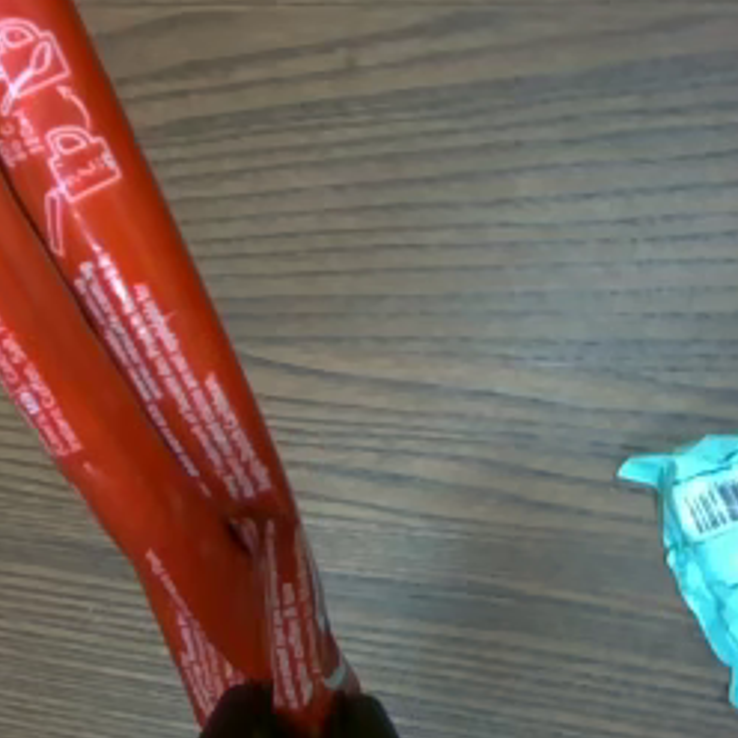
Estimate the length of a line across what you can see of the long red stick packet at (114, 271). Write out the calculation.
True size ≈ 1.0 cm
Endpoints: (75, 292), (181, 237)
Apparent size = √((181 - 75)² + (292 - 237)²) = 119 px
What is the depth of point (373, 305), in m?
0.322
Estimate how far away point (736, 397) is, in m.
0.297
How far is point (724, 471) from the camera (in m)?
0.274
